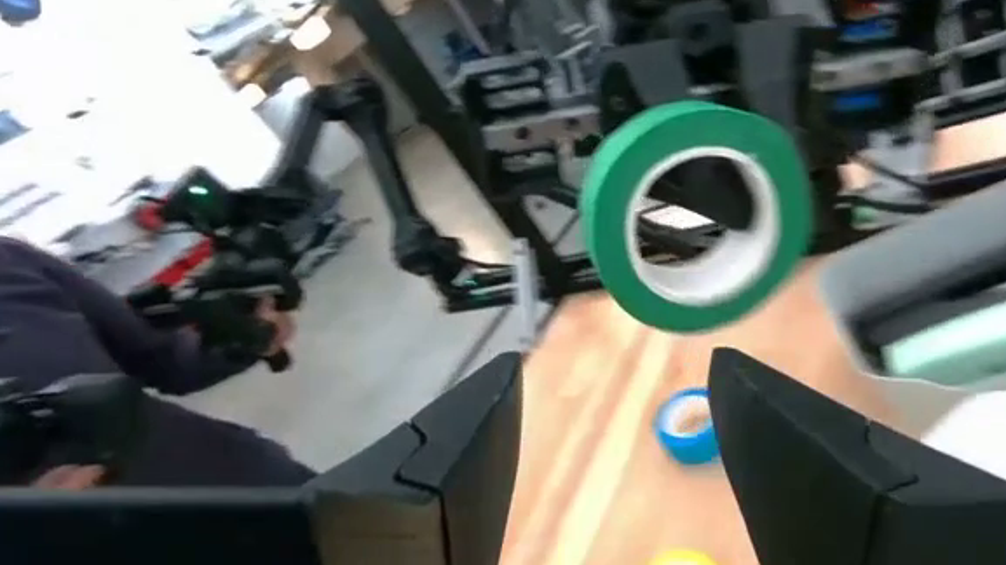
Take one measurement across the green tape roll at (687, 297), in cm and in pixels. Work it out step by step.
Real span ≈ 6.5 cm
Edges: (587, 239), (808, 188)
Span in the image = √((808 - 587)² + (239 - 188)²) = 227 px
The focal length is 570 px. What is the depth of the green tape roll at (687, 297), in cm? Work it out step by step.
Distance from the camera = focal length · real span / span in the image = 570 · 6.5 / 227 = 16.3 cm
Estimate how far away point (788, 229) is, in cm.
16.4
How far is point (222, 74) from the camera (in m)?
3.880
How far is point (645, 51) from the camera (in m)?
0.204
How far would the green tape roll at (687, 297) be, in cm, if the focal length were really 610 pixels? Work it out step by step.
Distance from the camera = focal length · real span / span in the image = 610 · 6.5 / 227 = 17.5 cm
